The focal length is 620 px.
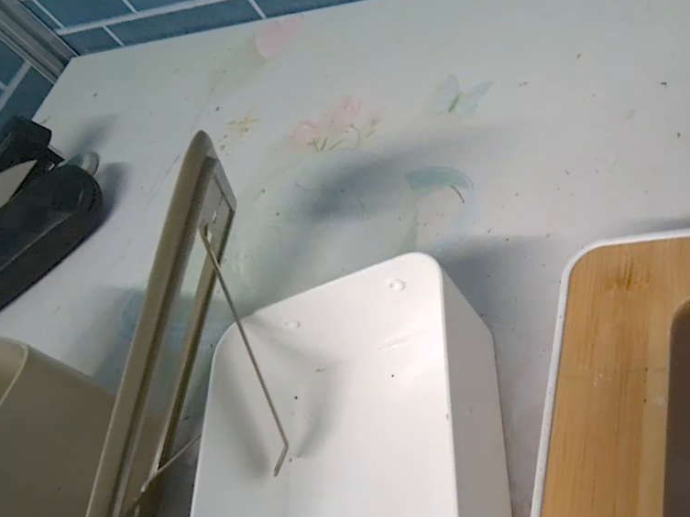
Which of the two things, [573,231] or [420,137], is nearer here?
[573,231]

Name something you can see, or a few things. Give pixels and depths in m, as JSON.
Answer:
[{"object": "white box", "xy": [360, 472], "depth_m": 0.316}]

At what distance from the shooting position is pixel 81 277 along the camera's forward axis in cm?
58.7

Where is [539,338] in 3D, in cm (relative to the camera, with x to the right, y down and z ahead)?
(9.8, 3.7, 29.9)

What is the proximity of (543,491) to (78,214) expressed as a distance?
1.599ft

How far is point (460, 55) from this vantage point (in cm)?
46.6

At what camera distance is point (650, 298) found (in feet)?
0.702

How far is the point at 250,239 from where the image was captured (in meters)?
0.485

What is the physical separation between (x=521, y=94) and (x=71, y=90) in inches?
21.87

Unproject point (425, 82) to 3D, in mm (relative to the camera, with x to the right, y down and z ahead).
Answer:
(64, -117, 470)

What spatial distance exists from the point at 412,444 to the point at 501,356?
0.061 meters

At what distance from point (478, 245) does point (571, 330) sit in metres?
0.134

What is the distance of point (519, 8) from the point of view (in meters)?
0.459

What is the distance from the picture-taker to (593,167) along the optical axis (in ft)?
1.111

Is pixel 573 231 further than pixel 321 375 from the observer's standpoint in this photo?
No

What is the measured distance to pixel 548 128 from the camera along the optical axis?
1.235 ft

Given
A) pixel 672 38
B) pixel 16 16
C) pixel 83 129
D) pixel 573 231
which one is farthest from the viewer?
pixel 16 16

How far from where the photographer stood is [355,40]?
0.553m
